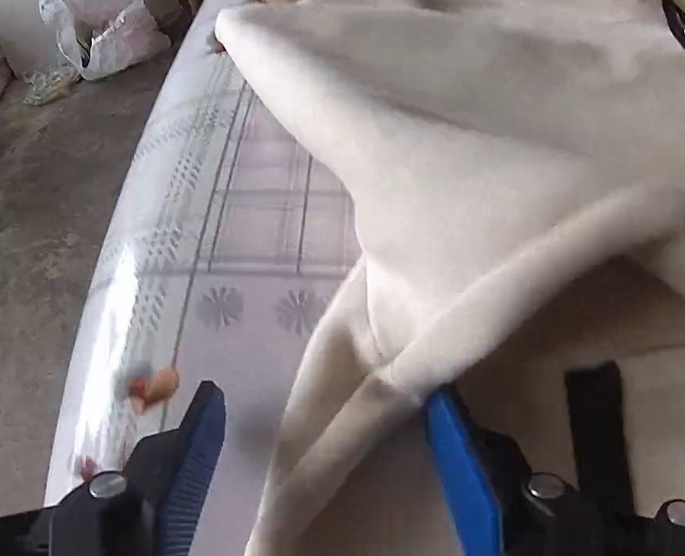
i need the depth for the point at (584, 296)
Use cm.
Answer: 12.7 cm.
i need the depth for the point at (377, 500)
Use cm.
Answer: 10.9 cm.
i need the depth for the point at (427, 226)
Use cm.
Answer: 11.5 cm.
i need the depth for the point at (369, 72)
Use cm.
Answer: 17.1 cm.
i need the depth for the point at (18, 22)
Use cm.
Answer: 101.8 cm.
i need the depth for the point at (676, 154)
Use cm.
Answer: 15.8 cm.
